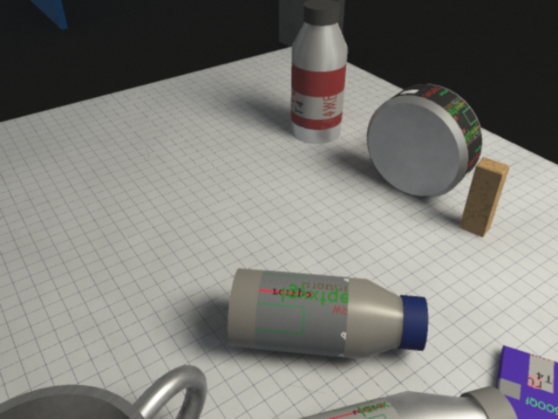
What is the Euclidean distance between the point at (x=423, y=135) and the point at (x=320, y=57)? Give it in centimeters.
12 cm
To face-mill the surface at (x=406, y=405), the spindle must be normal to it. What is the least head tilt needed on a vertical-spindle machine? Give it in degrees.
19°
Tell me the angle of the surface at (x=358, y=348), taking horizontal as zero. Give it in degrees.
88°
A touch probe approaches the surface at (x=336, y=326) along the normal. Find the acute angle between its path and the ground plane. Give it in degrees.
34°
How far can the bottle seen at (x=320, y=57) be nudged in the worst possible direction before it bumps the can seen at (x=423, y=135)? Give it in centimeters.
5 cm
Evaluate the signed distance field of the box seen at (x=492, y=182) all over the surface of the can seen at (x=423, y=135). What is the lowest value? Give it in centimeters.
1 cm
